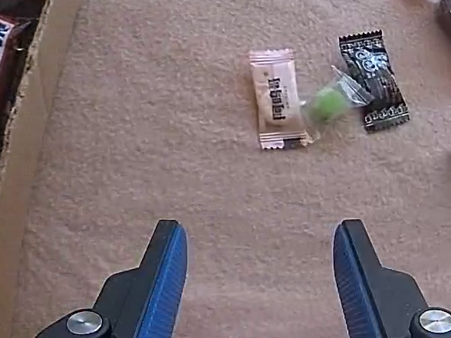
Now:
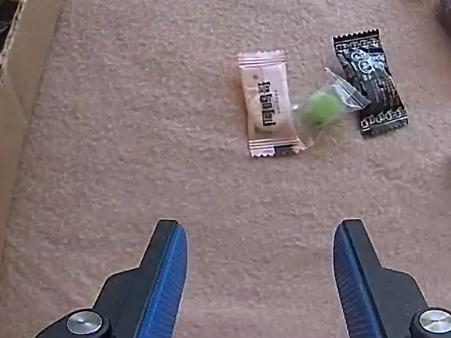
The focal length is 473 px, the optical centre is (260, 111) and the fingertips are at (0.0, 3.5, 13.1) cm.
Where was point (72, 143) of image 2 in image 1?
[91, 135]
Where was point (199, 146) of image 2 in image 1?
[213, 138]
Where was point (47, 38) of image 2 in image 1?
[67, 34]
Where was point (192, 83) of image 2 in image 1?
[206, 79]
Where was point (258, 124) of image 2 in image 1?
[268, 118]
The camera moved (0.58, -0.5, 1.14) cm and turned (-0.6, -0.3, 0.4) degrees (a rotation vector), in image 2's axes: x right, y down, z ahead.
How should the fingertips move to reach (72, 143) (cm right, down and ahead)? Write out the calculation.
Same point in image 1: (91, 135)
Lens distortion: too large to triangulate
Estimated depth ~ 18.7 cm
Right of the camera ~ -7.9 cm
Down from the camera ~ 1.4 cm
From the fingertips = (right, down, depth) - fingertips = (-7.9, 1.4, 18.7) - (0.0, 3.5, 13.1) = (-7.9, -2.1, 5.6) cm
Would the fingertips close on that exact spot? no
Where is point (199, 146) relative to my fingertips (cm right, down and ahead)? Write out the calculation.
Same point in image 1: (213, 138)
Lens distortion: small
Corrected for the turn = (213, 138) rotated by (0.6, 0.3, -0.4) degrees = (216, 133)
Disparity in x = 216 - 199 = 17 px
Pixels from centre = 216 - 260 = -44 px
Depth = (focal length * move right - pixels from centre * move ahead) / disparity = (473 * 0.58 - (-44) * 1.14) / 17 = (274.34 - (-50.16)) / 17 = 324.5 / 17 = 19.1 cm
Right of the camera = (x - centre x) * depth / focal length = (199 - 260) * 19.1 / 473 = -2.5 cm
Down from the camera = (y - centre y) * depth / focal length = (146 - 111) * 19.1 / 473 = 1.4 cm
From the fingertips = (right, down, depth) - fingertips = (-2.5, 1.4, 19.1) - (0.0, 3.5, 13.1) = (-2.5, -2.1, 6.0) cm
Would the fingertips close on that exact spot? no
